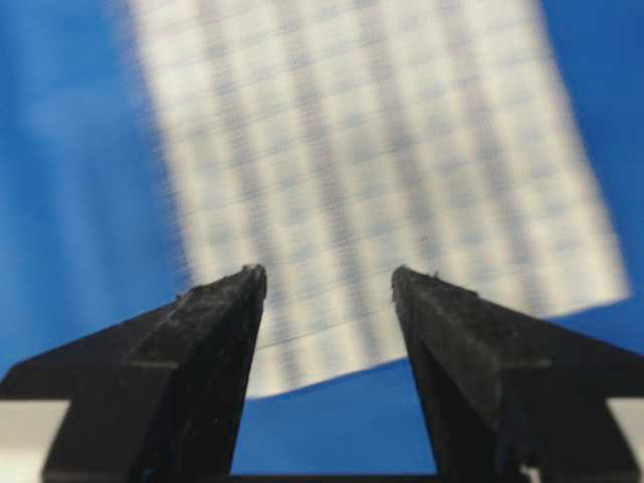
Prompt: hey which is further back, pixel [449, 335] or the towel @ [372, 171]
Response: The towel @ [372, 171].

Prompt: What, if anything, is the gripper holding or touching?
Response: The gripper doesn't appear to be holding anything, as its fingers are apart with nothing gripped between them.

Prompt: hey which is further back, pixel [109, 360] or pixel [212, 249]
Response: Pixel [212, 249].

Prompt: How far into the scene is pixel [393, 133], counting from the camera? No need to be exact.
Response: 225 mm.

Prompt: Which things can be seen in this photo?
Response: A pale checked cloth, a blue surface and two dark gripper fingers are in view.

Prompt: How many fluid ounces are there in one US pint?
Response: There are 16 US fluid ounces in one US pint.

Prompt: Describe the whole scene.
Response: A pale cloth with a checked pattern lies flat on a blue surface, looking slightly blurry. Two dark gripper fingers reach in from the bottom of the view, with an open gap between them.

